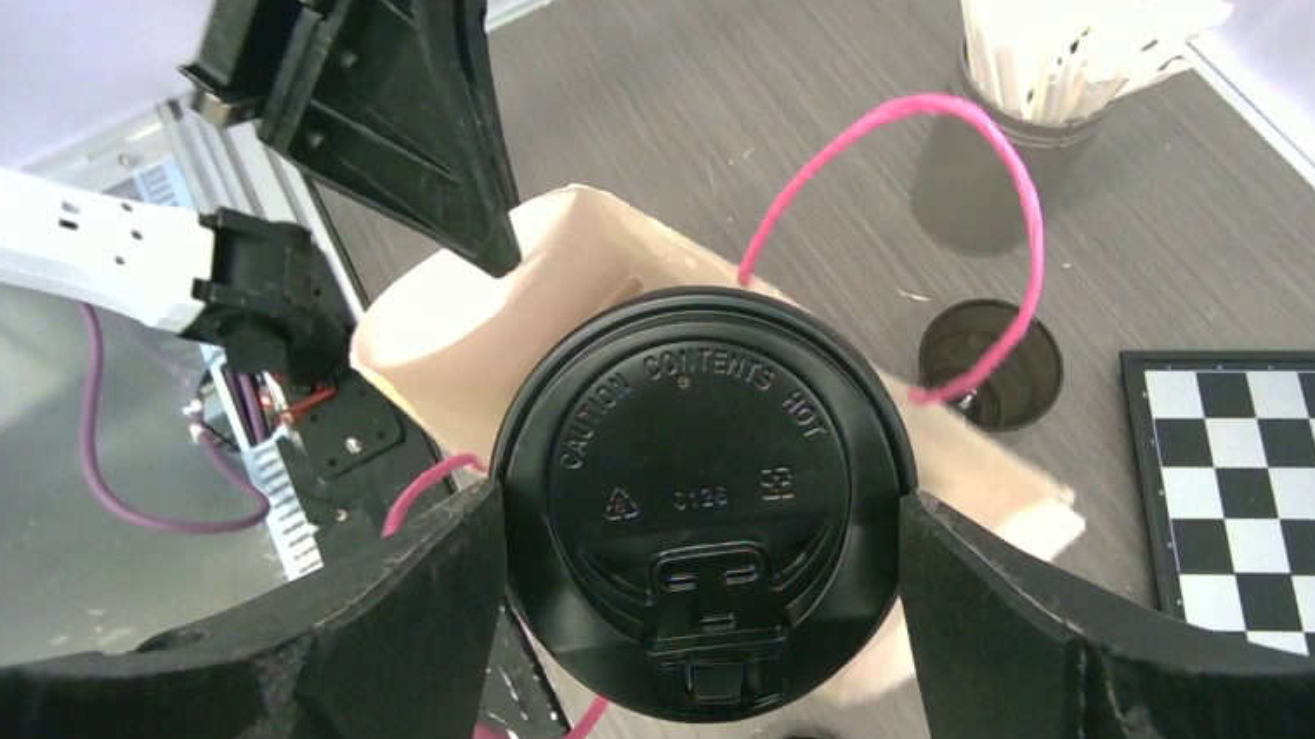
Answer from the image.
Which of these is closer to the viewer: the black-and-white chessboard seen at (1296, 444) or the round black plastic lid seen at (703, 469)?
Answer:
The round black plastic lid.
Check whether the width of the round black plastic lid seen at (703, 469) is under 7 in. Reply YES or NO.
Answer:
YES.
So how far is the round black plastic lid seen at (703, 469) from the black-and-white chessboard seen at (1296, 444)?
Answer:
549 mm.
